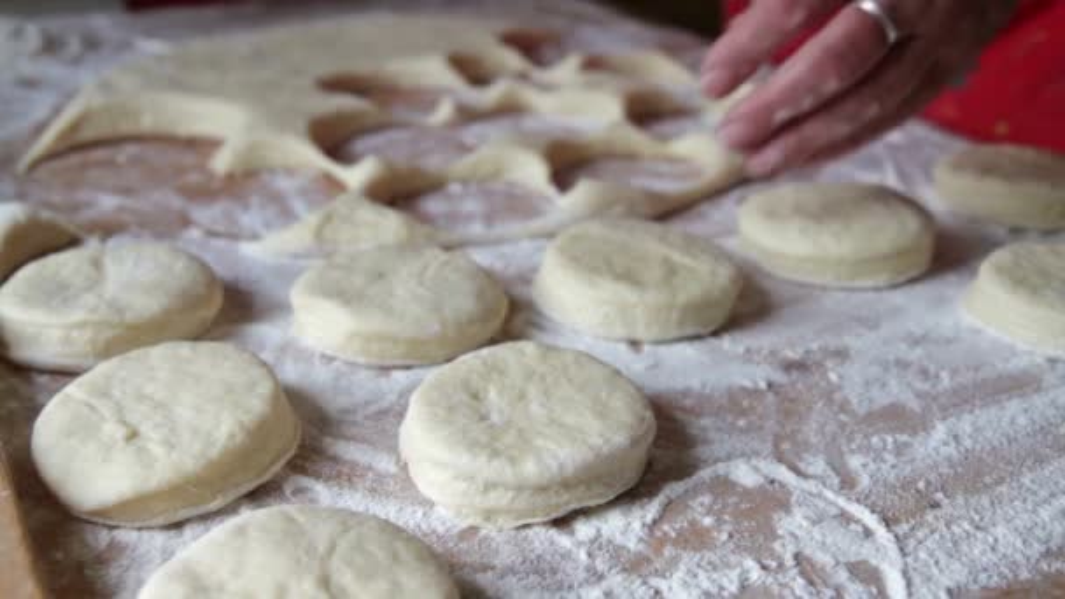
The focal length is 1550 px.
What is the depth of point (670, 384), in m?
0.51
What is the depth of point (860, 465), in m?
0.47
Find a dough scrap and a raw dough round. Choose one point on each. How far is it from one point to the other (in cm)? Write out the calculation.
Dough scrap: pixel (394, 56), depth: about 75.9 cm
Raw dough round: pixel (165, 433), depth: about 45.5 cm
Offset in the image plane: about 16.3 cm
Depth offset = 75.9 - 45.5 = 30.4 cm
Total distance = sqrt(offset in the image plane^2 + depth offset^2) = sqrt(16.3^2 + 30.4^2) = 34.5 cm
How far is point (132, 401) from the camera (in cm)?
46.7
